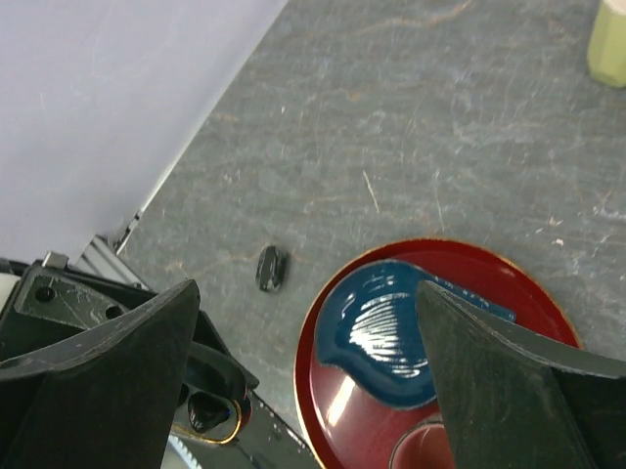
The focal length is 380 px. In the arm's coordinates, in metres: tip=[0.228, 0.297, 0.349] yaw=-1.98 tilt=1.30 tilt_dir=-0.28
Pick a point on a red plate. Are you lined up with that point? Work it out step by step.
Red plate: pixel (353, 432)
Spot straight below the gripper: (429, 359)
Gap right in the image ≈ -0.093 m
Gap up in the image ≈ -0.075 m
Image right, in the arm's axes = (cos(yaw), sin(yaw)) = (cos(-1.98), sin(-1.98)) = (-0.398, -0.917)
Image up, in the arm's axes = (-sin(yaw), cos(yaw)) = (0.917, -0.398)
Move = gap right × image right + gap up × image up = -0.093 × (-0.398, -0.917) + (-0.075) × (0.917, -0.398) = (-0.032, 0.115) m
New position = tip + move = (0.228, 0.297) + (-0.032, 0.115) = (0.196, 0.412) m
Length of the move = √((-0.032)² + 0.115²) = 0.119 m
Lined up (within 0.02 m)? 0.119 ≥ 0.02, so no
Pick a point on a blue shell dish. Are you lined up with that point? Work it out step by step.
Blue shell dish: pixel (368, 336)
Spot straight below the gripper: (429, 359)
Gap right in the image ≈ -0.061 m
Gap up in the image ≈ 0.026 m
Image right, in the arm's axes = (cos(yaw), sin(yaw)) = (cos(-1.98), sin(-1.98)) = (-0.398, -0.917)
Image up, in the arm's axes = (-sin(yaw), cos(yaw)) = (0.917, -0.398)
Move = gap right × image right + gap up × image up = -0.061 × (-0.398, -0.917) + 0.026 × (0.917, -0.398) = (0.048, 0.046) m
New position = tip + move = (0.228, 0.297) + (0.048, 0.046) = (0.276, 0.343) m
Length of the move = √(0.048² + 0.046²) = 0.066 m
Lined up (within 0.02 m)? 0.066 ≥ 0.02, so no
